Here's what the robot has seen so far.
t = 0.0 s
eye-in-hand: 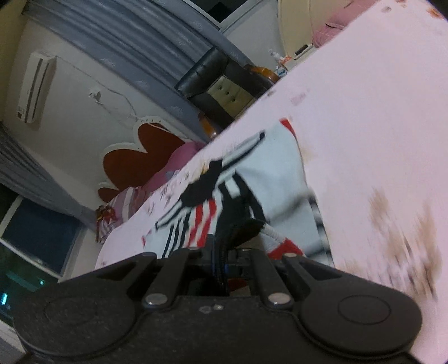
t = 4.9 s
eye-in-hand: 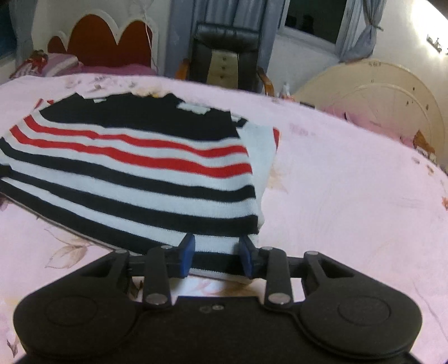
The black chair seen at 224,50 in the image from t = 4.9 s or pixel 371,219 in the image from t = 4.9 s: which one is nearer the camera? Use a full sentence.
Depth-wise, of the black chair seen at 224,50 in the image from t = 4.9 s and pixel 371,219 in the image from t = 4.9 s, the nearer is pixel 371,219 in the image from t = 4.9 s.

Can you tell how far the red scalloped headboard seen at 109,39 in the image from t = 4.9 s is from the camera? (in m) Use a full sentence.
From where the picture was taken, the red scalloped headboard seen at 109,39 in the image from t = 4.9 s is about 1.25 m away.

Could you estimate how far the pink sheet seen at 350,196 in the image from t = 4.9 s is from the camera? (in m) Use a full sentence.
As far as I can tell, the pink sheet seen at 350,196 in the image from t = 4.9 s is 0.26 m from the camera.

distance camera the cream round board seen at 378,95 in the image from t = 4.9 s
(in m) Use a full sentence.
The estimated depth of the cream round board seen at 378,95 in the image from t = 4.9 s from the camera is 1.24 m.

